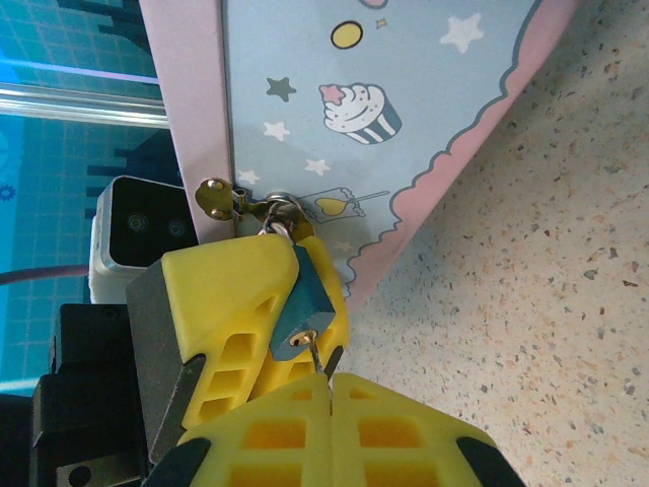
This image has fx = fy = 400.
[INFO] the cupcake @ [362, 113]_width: 1.7 centimeters
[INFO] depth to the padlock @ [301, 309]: 10.6 centimeters
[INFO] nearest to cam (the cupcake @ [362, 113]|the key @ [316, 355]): the cupcake
